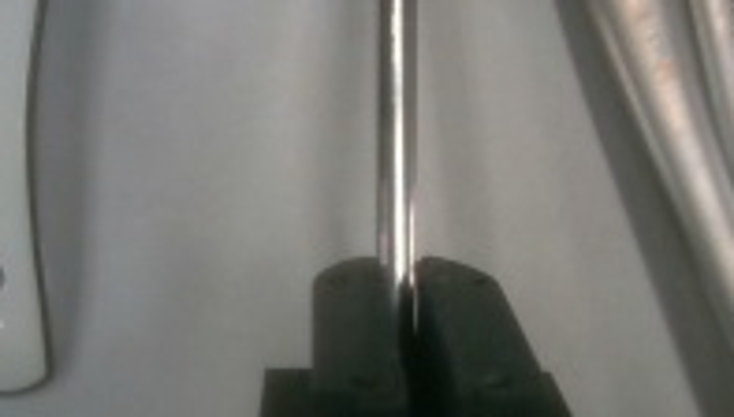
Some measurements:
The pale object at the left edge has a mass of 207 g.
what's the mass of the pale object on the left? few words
207 g, as stated

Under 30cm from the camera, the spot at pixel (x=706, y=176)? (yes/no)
Yes

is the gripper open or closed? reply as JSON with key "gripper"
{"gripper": "closed"}

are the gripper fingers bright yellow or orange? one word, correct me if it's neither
Black

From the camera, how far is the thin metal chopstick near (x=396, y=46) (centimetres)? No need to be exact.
Approximately 12cm

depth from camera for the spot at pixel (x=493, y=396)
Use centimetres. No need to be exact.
Approximately 7cm

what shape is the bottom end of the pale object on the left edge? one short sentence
It's a flat end with a rounded corner.

